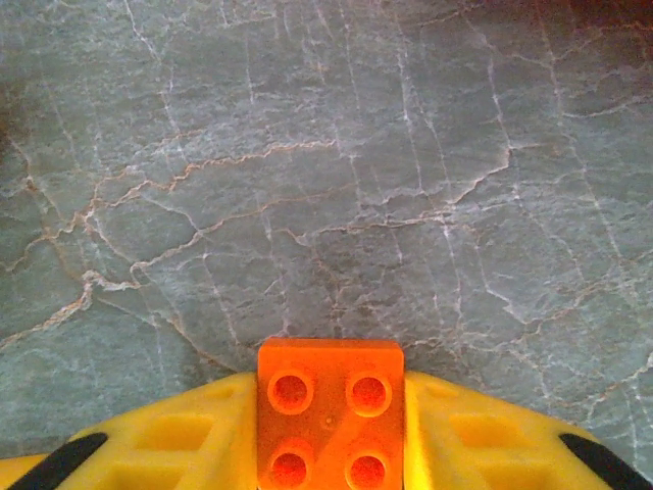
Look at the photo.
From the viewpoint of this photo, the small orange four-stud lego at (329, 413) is 0.086m away.
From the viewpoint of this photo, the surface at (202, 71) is 0.097m away.
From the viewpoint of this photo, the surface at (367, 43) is 0.096m away.
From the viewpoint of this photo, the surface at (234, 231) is 0.096m away.
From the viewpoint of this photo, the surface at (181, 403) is 0.074m away.
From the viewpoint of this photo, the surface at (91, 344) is 0.097m away.
